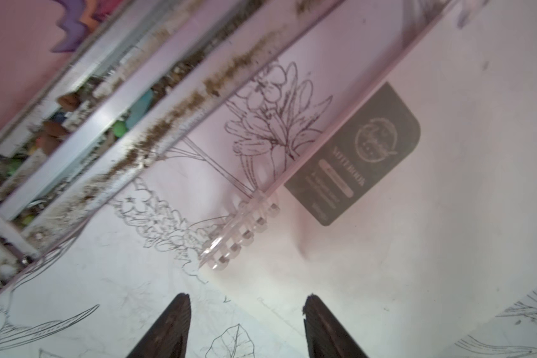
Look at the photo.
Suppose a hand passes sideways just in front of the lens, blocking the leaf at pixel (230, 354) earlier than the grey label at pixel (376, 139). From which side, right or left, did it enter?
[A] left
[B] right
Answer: A
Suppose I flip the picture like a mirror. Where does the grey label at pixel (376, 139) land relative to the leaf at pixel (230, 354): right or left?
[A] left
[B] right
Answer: A
